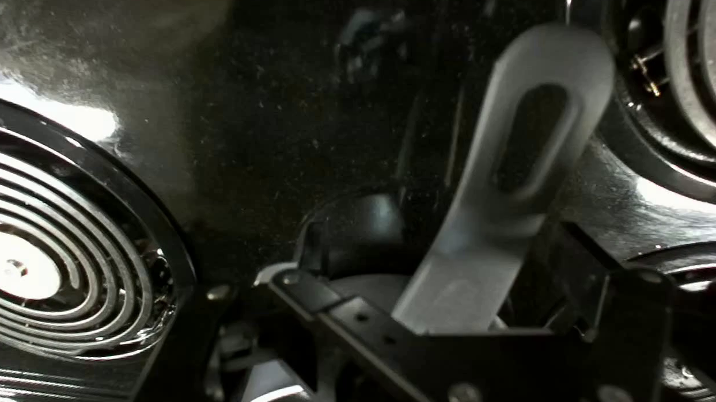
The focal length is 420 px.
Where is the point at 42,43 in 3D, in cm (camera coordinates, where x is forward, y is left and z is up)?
(20.8, 15.4, 7.7)

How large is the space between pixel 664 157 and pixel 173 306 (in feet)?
1.000

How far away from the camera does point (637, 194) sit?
217mm

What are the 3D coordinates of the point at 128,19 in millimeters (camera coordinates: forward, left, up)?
(197, 106, 84)

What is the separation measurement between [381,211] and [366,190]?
0.016 m

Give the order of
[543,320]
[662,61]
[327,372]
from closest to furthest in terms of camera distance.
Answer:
1. [327,372]
2. [662,61]
3. [543,320]

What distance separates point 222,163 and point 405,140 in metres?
0.102

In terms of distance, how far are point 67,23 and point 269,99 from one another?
3.91 inches

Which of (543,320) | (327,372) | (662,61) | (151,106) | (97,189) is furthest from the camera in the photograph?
(543,320)

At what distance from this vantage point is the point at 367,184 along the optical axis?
0.232 metres

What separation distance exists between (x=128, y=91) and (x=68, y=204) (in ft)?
0.273

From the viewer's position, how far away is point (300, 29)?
0.190m

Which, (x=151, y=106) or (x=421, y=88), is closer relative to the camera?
(x=421, y=88)

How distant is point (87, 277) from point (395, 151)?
22.1 centimetres

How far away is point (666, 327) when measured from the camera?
89mm

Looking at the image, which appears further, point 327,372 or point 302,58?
point 302,58

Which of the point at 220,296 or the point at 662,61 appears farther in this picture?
the point at 662,61

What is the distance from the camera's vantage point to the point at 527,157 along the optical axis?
0.677ft

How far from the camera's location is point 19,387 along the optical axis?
0.392 metres

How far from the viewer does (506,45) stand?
0.184 m

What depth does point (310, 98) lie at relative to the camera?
0.208 meters

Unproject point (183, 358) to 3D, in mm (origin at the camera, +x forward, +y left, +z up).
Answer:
(86, 35, -32)

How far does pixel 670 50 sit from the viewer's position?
0.166m
